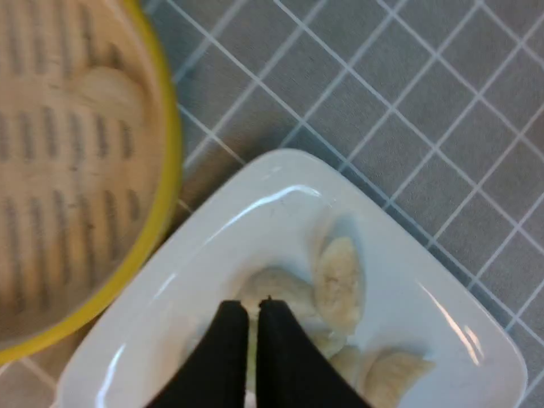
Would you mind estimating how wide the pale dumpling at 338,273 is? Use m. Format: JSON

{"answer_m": 0.030}

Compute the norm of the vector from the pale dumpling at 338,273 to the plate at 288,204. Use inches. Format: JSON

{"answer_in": 2.1}

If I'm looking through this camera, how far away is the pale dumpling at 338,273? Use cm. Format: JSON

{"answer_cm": 31.6}

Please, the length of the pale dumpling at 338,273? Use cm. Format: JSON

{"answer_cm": 5.9}

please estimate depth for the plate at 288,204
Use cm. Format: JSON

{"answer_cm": 32.3}

